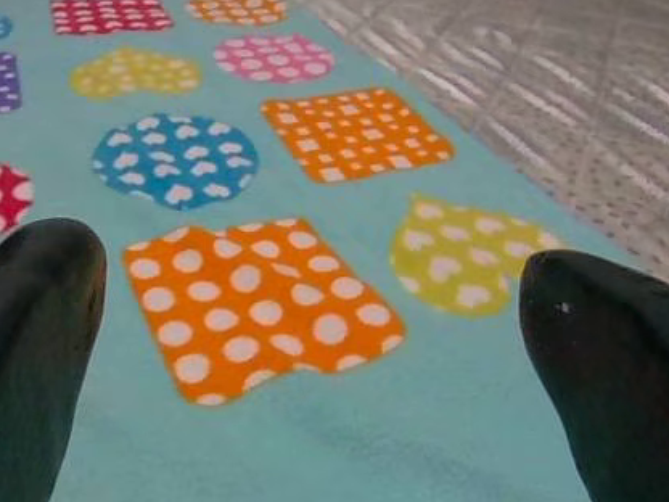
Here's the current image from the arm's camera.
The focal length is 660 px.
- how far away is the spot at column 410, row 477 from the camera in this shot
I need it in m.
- 0.307m
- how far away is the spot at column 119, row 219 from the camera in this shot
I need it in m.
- 0.437m
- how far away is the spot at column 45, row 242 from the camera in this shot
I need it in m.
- 0.086m
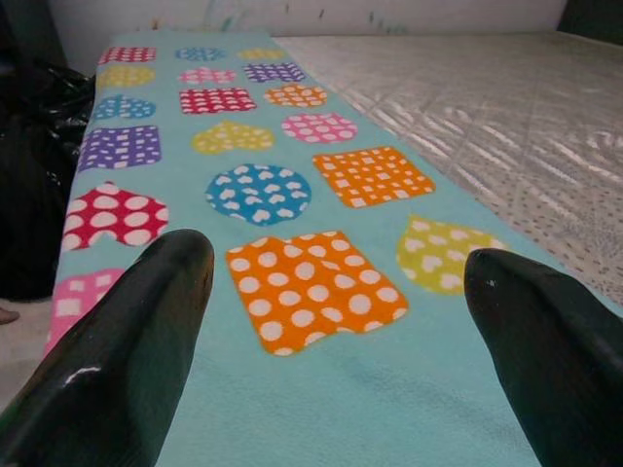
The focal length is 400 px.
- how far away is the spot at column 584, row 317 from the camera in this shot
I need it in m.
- 0.066m
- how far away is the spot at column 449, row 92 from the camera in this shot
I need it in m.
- 0.887m
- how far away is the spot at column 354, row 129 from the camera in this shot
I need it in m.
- 0.674m
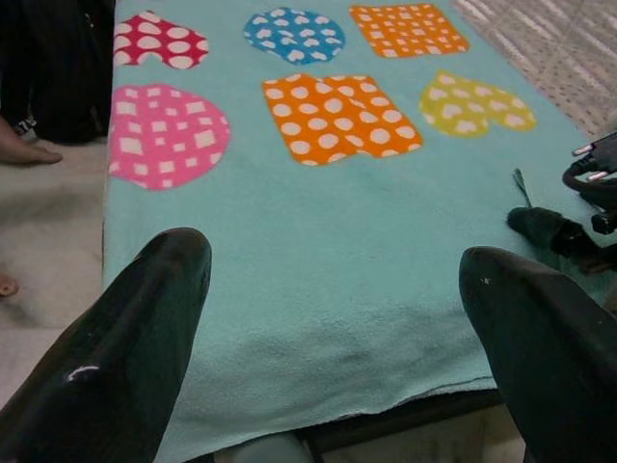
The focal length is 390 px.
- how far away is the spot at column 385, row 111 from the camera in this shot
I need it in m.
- 0.417m
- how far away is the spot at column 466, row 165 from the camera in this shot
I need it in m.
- 0.373m
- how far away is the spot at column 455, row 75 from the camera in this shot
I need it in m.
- 0.477m
